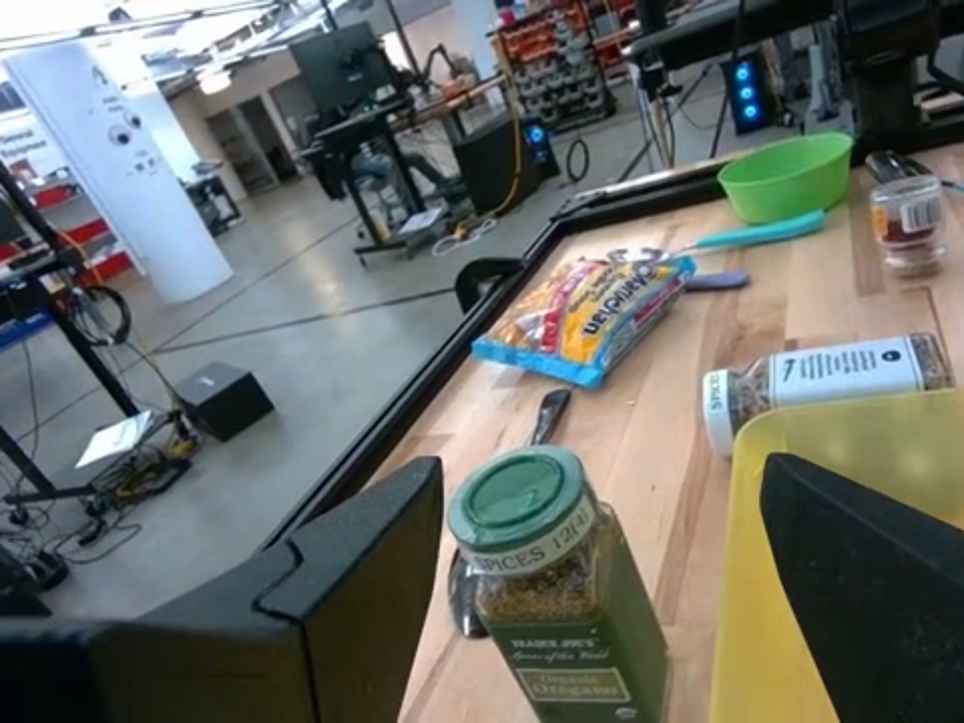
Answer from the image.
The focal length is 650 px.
[request] Identify which of the spice jar located at (906, 209) and the green-lidded jar located at (563, 599) is closer to the gripper's fingertips.
[reply] The green-lidded jar.
[request] From the camera's point of view, does the green-lidded jar located at (563, 599) need to move closer or farther to get to the packet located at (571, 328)?
[reply] Farther.
[request] The packet stays put; if you carried the spice jar located at (906, 209) there, would you move it right or left across the image?
[reply] Left.
[request] Given the packet, is the spice jar located at (906, 209) down or up from it in the picture?
[reply] Up.
